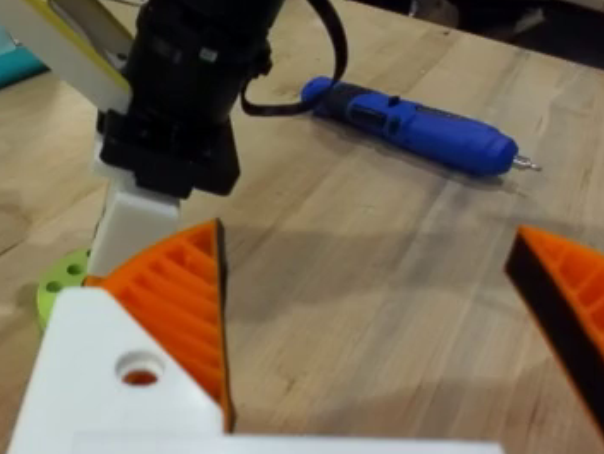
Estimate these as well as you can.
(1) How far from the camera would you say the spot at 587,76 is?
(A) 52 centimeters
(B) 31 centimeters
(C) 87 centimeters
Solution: C
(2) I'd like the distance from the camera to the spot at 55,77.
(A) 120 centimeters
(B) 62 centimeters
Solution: B
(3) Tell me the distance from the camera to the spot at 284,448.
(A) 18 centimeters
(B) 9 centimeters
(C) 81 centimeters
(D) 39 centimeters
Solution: B
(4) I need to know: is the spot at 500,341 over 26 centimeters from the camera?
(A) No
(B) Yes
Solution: B
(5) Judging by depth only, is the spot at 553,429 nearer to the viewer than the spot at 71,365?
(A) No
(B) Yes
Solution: A
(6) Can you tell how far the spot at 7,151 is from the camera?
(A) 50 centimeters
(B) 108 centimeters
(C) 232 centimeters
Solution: A
